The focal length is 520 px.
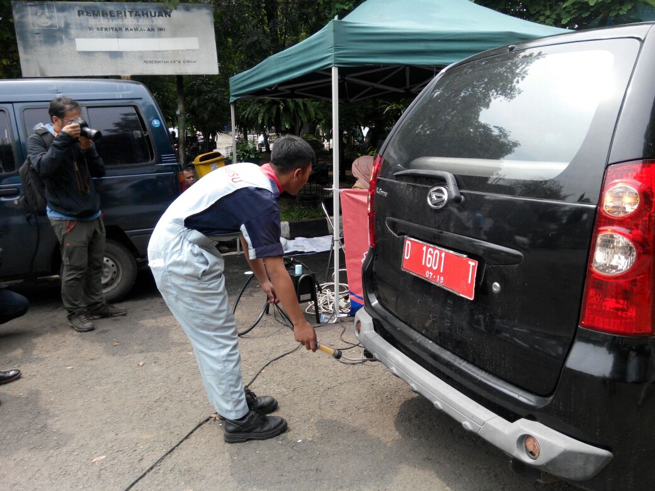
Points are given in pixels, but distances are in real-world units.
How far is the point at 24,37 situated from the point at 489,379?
8.27 meters

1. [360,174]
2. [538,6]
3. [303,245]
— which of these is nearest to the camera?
[360,174]

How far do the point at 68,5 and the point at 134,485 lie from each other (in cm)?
757

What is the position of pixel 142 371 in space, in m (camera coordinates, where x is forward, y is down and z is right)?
(3.50, 0.85, -1.24)

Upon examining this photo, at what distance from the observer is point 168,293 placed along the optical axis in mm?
2467

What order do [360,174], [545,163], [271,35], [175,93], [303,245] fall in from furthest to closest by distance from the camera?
[175,93] > [271,35] > [303,245] > [360,174] > [545,163]

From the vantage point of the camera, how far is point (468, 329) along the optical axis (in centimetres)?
198

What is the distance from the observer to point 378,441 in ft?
8.65

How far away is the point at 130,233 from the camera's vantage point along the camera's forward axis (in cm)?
477

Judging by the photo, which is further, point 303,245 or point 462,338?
point 303,245

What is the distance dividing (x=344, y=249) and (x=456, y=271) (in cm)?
222

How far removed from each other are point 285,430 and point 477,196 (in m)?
1.63

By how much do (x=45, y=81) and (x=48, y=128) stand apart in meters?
0.75

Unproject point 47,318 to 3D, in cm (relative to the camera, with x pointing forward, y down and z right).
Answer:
(455, 64, -244)

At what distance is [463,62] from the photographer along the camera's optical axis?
250 centimetres

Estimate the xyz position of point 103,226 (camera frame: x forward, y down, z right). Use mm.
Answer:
(4386, -156, -1883)

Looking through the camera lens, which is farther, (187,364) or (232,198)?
(187,364)

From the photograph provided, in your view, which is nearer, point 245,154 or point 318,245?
point 318,245

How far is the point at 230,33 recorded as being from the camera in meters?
10.6

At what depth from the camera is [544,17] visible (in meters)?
7.52

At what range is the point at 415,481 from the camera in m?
2.33

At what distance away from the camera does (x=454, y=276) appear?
2.00m

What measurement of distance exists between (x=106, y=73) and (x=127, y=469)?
694cm
